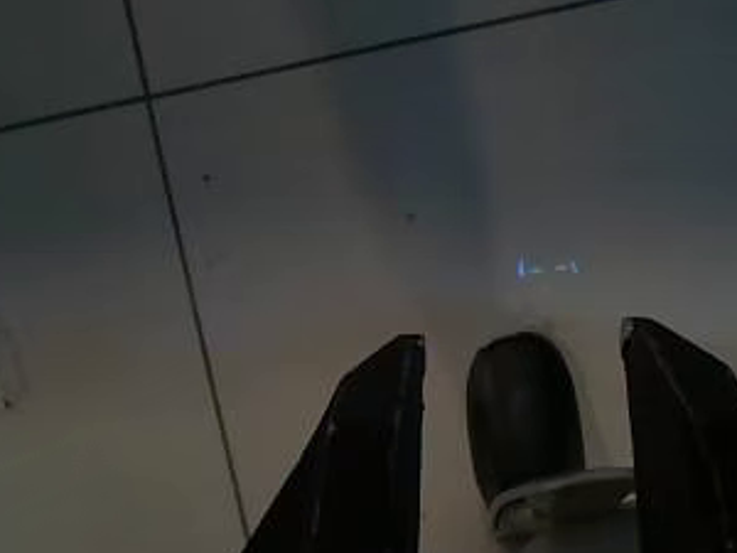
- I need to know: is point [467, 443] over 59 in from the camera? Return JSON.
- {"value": false}
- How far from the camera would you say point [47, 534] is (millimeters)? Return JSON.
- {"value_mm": 673}
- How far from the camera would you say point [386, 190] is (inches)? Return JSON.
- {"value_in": 25.0}
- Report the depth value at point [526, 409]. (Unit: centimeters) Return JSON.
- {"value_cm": 62.4}
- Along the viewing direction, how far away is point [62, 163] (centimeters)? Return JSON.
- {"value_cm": 65.0}
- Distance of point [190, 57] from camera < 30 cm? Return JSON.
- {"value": false}
